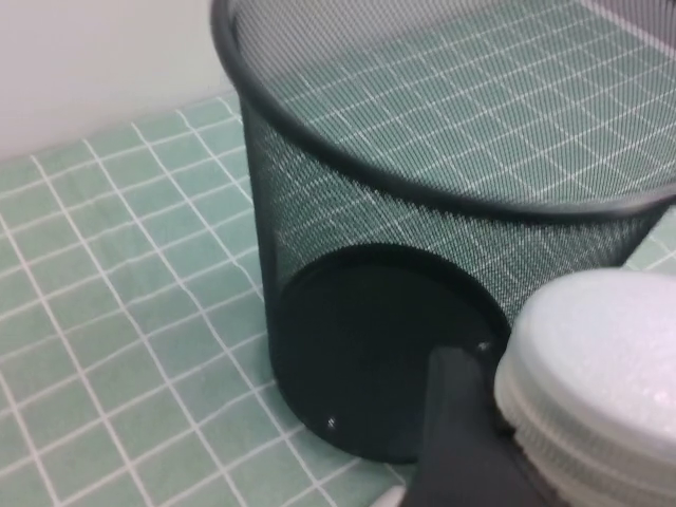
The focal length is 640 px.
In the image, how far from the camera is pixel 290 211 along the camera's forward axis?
29.0 cm

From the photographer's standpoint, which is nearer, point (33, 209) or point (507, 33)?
point (33, 209)

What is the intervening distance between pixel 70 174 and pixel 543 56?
1.749ft

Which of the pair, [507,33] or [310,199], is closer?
[310,199]

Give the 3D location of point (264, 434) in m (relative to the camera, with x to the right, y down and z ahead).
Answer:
(-0.047, 0.117, 0.433)

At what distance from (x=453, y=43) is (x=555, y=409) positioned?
73.0 cm

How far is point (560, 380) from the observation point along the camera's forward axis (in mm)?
84

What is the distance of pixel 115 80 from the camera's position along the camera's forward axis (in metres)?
0.597

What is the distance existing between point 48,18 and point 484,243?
43.9 centimetres

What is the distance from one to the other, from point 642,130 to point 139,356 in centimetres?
54.3

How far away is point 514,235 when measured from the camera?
0.791ft

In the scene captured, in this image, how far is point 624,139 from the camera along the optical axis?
654mm

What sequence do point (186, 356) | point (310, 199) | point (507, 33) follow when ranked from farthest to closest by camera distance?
point (507, 33) > point (186, 356) > point (310, 199)

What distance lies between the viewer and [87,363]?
18.08 inches

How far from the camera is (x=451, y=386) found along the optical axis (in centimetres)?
9.4

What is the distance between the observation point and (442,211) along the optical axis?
0.219 m

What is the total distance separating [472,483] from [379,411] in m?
0.347

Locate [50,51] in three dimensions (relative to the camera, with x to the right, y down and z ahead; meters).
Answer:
(-0.239, -0.178, 0.543)

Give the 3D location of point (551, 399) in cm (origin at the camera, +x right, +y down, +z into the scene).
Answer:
(2.9, 1.8, 8.5)

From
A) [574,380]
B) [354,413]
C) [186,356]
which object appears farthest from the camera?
[186,356]

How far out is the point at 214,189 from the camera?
22.71 inches

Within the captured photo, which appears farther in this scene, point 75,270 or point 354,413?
point 75,270

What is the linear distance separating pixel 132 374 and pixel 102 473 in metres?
0.071
